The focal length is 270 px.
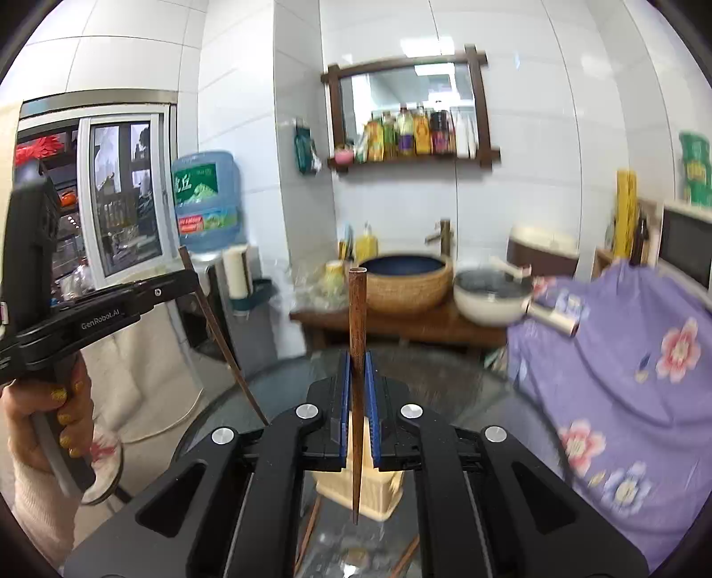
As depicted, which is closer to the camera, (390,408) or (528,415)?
(390,408)

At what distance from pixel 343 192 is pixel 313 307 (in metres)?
0.599

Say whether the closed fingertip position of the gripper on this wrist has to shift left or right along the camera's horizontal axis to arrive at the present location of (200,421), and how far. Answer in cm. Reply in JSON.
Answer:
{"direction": "left", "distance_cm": 36.2}

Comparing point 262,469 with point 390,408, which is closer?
point 262,469

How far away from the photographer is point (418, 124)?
968mm

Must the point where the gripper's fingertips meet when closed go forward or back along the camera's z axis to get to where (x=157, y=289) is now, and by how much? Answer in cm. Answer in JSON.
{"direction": "forward", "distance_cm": 2.3}

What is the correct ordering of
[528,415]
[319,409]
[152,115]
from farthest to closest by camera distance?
[152,115], [528,415], [319,409]

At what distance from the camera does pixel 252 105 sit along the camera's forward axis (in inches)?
34.18

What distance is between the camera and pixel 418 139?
99.5 cm

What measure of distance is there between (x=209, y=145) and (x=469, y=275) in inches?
49.13

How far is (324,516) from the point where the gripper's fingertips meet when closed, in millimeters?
374

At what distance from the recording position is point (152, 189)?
0.924 meters

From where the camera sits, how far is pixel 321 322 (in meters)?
1.010

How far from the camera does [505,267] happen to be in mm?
802

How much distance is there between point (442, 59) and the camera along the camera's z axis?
836 mm

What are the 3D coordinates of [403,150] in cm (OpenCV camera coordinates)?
(19.9, -56.6, 103.0)

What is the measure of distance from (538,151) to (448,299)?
2.509 ft

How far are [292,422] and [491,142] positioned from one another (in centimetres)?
124.4

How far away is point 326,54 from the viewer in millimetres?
1038

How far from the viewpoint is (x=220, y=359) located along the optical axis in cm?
102.5

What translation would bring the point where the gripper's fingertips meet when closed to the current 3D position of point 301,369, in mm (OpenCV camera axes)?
(-146, 185, 578)

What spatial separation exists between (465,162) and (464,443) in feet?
3.946

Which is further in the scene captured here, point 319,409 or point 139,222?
point 139,222

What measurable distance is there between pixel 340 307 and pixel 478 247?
662mm

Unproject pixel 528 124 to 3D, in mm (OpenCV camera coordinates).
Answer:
(737, -692, 842)

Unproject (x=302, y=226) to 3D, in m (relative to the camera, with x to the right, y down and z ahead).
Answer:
(-0.219, -0.251, 1.111)

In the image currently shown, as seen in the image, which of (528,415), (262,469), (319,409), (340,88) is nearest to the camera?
(262,469)
